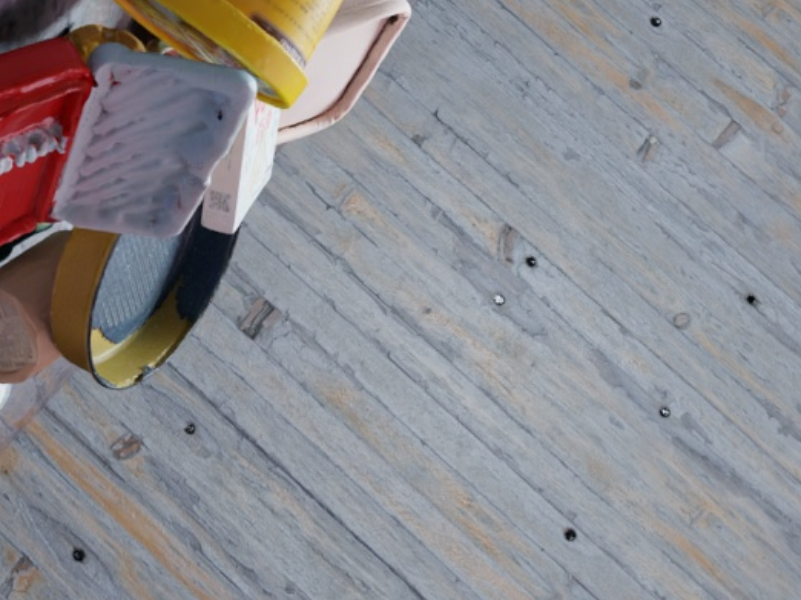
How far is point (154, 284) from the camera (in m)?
0.921
